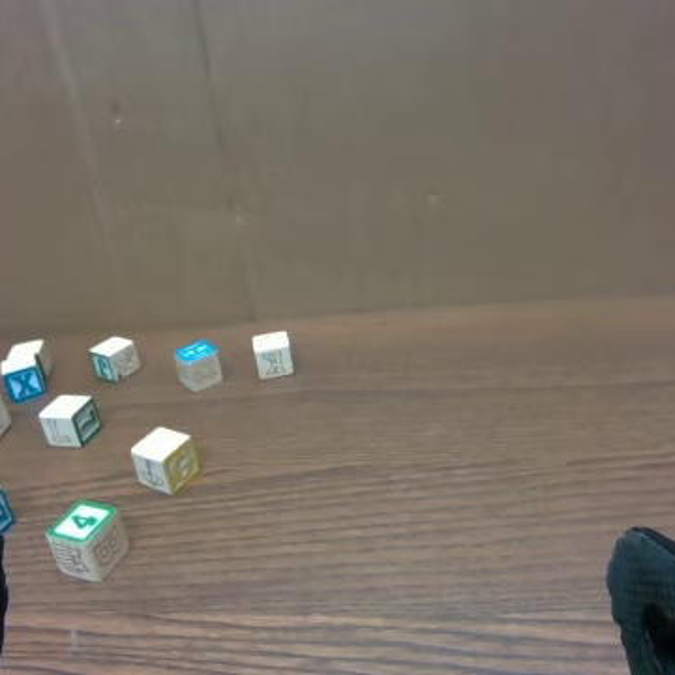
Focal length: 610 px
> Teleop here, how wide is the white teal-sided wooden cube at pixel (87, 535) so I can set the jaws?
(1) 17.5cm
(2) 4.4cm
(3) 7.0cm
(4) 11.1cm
(2)
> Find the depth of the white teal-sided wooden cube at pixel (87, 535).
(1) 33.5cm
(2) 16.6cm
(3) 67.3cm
(1)
